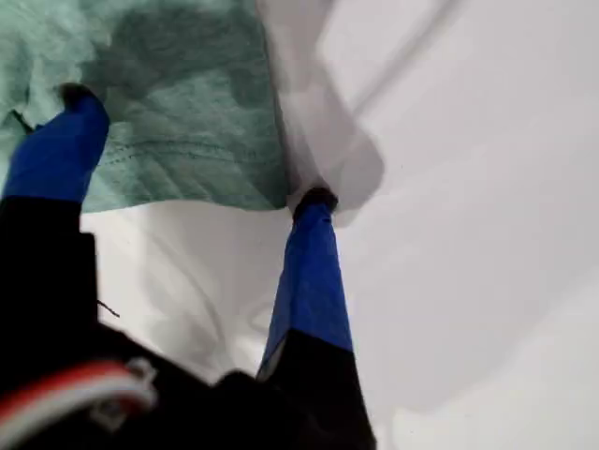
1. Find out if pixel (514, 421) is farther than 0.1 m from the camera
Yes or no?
Yes.
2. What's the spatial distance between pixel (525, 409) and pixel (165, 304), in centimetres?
~19.9 cm
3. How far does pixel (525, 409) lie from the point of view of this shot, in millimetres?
Pixel (525, 409) sits about 234 mm away.
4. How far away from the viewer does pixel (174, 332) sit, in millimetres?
It's about 280 mm away.
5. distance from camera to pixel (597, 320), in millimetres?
Around 188 mm.
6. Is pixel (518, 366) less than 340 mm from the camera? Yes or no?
Yes.
